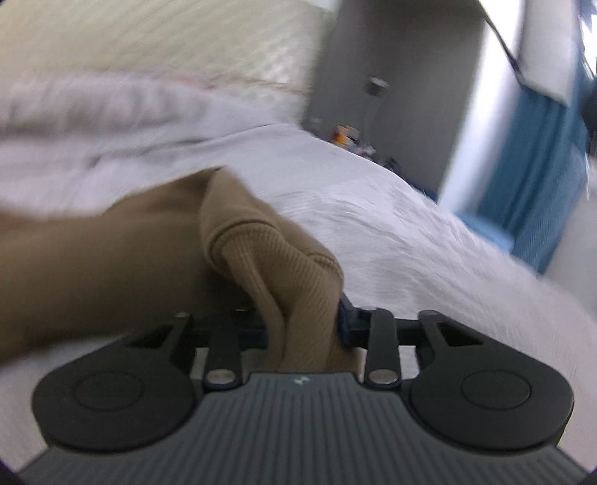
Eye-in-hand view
Which object has the greater depth, the spot at pixel (x=273, y=76) or the grey cabinet located at (x=391, y=74)?
grey cabinet located at (x=391, y=74)

Which object lies further away from the lens, the spot at pixel (x=387, y=224) or the spot at pixel (x=275, y=317)?
spot at pixel (x=387, y=224)

Which one is more distant from the lens: the spot at pixel (x=387, y=38) or the spot at pixel (x=353, y=206)?
spot at pixel (x=387, y=38)

